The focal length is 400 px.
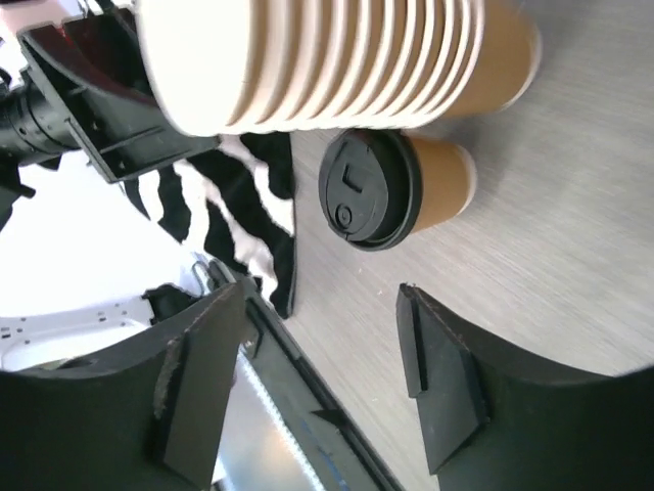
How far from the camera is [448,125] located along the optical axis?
12.58 inches

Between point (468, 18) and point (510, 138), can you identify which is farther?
point (510, 138)

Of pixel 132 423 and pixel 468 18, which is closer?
pixel 132 423

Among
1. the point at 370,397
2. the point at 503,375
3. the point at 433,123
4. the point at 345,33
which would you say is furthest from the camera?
the point at 370,397

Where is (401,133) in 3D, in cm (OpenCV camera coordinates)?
(4.5, -6.9, 24.9)

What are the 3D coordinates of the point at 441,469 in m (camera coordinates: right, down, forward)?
(0.028, 0.055, 0.097)

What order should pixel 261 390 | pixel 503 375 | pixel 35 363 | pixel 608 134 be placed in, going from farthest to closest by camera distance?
pixel 261 390, pixel 35 363, pixel 608 134, pixel 503 375

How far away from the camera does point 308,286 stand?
1.691ft

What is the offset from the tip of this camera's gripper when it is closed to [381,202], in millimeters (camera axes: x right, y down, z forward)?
(35, -44, 97)

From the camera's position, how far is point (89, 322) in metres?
0.532

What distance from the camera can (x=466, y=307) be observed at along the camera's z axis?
13.04 inches

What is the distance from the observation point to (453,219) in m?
0.329

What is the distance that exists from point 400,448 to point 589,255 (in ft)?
0.927

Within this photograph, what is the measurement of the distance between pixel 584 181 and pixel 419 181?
10.6cm

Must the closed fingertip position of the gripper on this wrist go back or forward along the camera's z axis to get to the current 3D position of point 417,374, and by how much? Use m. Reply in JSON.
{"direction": "back", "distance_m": 0.028}

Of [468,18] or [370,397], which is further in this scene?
[370,397]

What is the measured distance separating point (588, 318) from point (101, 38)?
1.271ft

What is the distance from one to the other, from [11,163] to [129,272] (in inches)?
24.83

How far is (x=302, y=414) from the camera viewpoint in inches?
22.28

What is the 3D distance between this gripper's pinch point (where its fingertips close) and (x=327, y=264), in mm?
325

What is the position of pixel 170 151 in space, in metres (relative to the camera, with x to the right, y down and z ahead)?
(-0.109, -0.064, 0.274)

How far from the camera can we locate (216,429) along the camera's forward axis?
0.116m

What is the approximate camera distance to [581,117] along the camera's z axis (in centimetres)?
24.4

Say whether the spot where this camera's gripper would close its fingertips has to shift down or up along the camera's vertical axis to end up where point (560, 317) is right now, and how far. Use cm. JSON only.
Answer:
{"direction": "down", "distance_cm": 3.2}

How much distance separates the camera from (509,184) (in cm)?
28.7

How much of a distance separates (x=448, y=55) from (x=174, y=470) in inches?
7.55

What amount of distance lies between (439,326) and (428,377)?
0.75 inches
